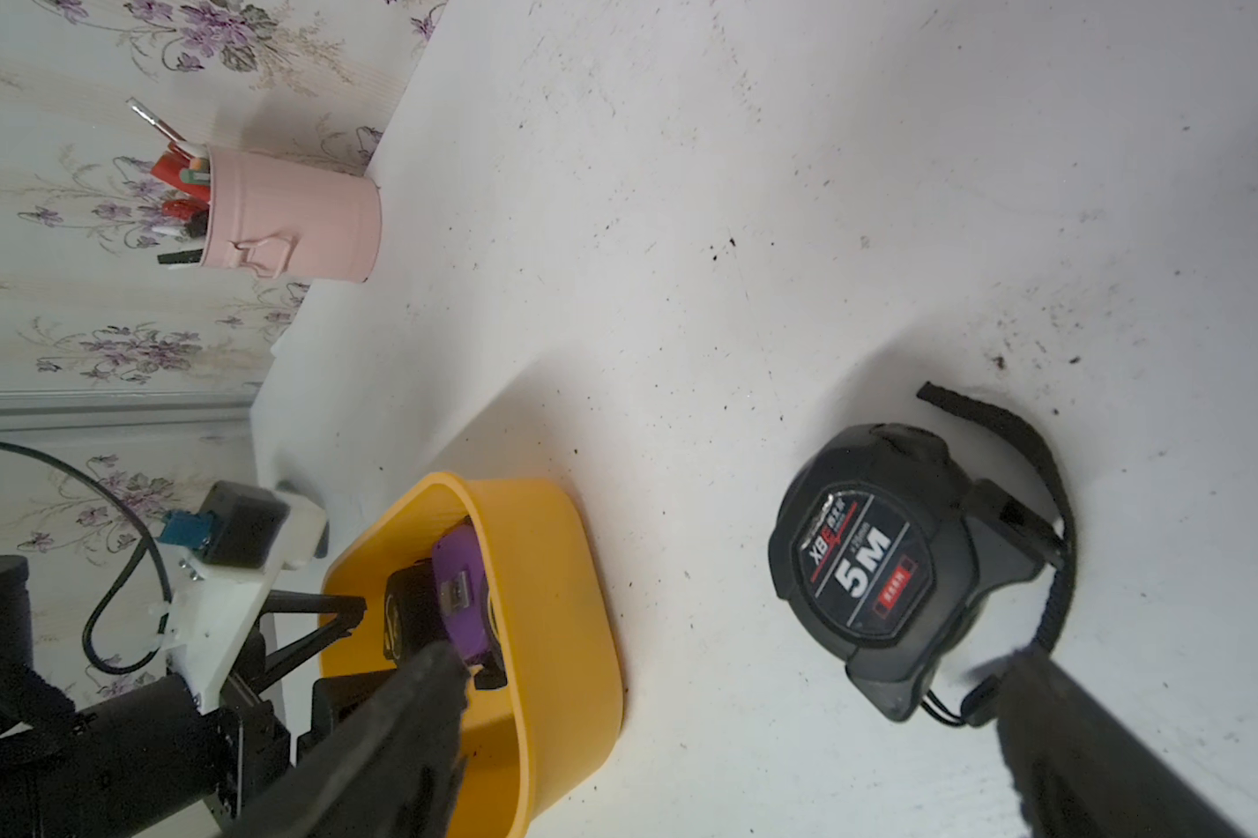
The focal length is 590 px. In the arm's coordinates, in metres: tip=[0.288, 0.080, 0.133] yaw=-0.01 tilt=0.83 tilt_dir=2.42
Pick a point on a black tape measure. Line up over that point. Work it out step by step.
Black tape measure: pixel (893, 545)
Spot straight below the gripper: (931, 551)
Error right in the picture ≈ -0.011 m
Error up in the picture ≈ 0.000 m
Picture right, in the arm's axes = (cos(yaw), sin(yaw)) = (cos(-0.01), sin(-0.01)) = (1.000, -0.010)
Picture up, in the arm's axes = (-sin(yaw), cos(yaw)) = (0.010, 1.000)
Move = error right × picture right + error up × picture up = -0.011 × (1.000, -0.010) + 0.000 × (0.010, 1.000) = (-0.011, 0.000) m
Target = tip + move = (0.288, 0.080) + (-0.011, 0.000) = (0.277, 0.080) m
Distance to move = √((-0.011)² + 0.000²) = 0.011 m
Lined up to begin with (within 0.02 m)? 0.011 < 0.02, so yes
